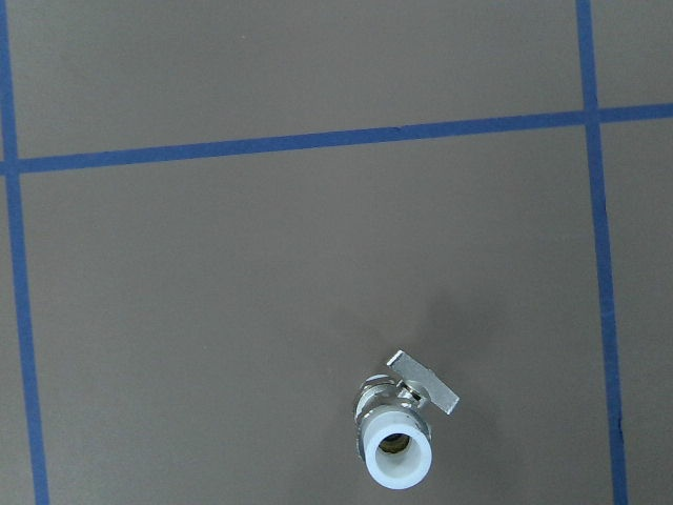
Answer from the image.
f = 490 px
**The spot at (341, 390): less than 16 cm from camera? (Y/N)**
N

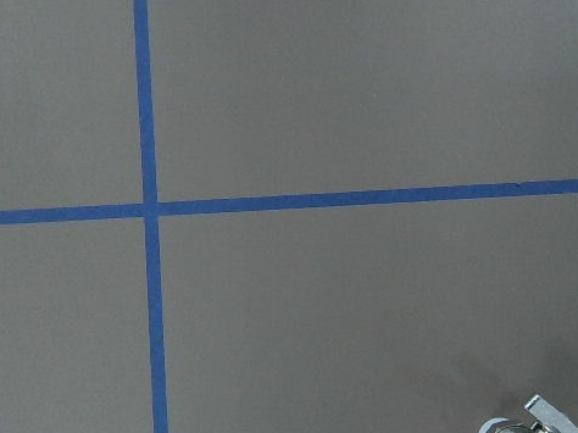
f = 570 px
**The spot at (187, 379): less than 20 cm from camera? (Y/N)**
N

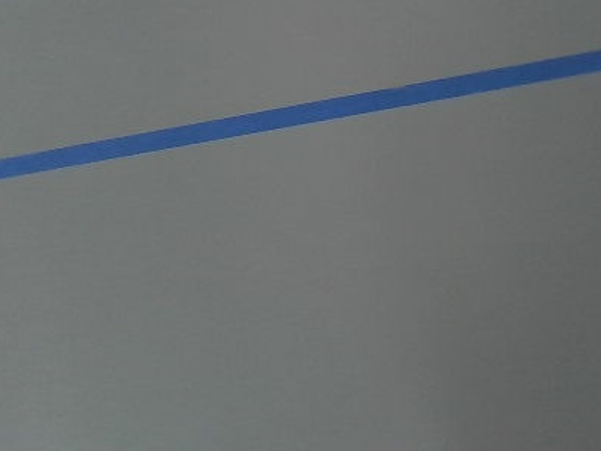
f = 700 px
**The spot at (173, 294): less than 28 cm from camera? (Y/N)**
N

